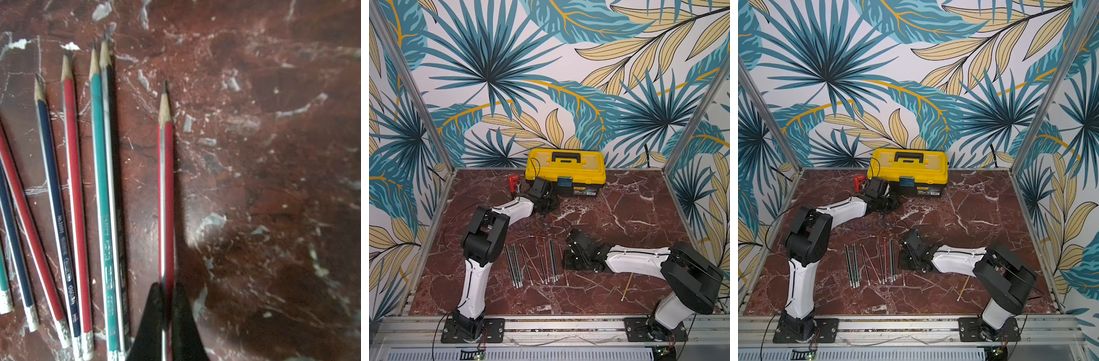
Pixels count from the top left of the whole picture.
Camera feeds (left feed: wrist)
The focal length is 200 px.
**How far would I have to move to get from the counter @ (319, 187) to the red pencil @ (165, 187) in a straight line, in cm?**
5.9 centimeters

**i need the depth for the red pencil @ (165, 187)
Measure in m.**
0.094 meters

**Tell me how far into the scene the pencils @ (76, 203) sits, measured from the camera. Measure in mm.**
123 millimeters

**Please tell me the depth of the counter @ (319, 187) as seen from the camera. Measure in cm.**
7.7 centimeters

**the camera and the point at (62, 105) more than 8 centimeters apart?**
yes

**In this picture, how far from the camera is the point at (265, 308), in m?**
0.090 meters

